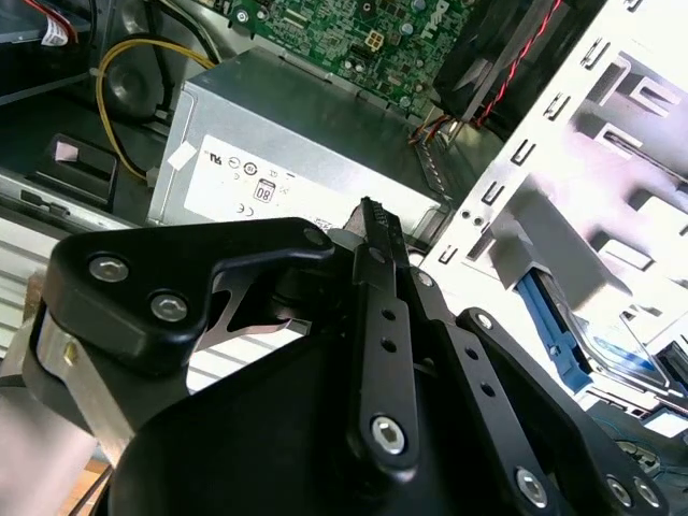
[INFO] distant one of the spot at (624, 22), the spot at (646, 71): the spot at (646, 71)
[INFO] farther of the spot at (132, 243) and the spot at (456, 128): the spot at (456, 128)
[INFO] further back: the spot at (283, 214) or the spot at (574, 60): the spot at (283, 214)
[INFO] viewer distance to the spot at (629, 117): 33 centimeters
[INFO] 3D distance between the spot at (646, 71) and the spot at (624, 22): 20 centimeters
